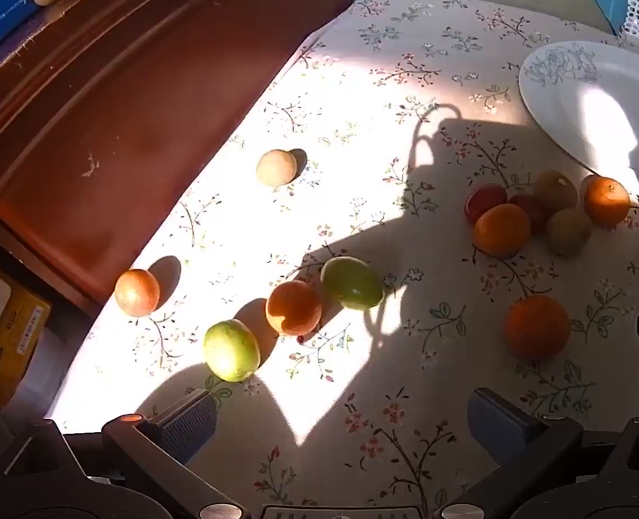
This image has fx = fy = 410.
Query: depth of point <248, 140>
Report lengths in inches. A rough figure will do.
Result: Approx. 13 in.
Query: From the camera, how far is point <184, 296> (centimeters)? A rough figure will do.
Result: Approx. 26 cm.
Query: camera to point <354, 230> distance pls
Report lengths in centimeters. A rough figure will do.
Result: Approx. 26 cm.
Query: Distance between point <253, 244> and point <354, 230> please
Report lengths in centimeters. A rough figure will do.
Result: Approx. 7 cm.
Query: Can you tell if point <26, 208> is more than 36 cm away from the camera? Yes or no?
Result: No.
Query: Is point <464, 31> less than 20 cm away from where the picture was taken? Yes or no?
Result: No.
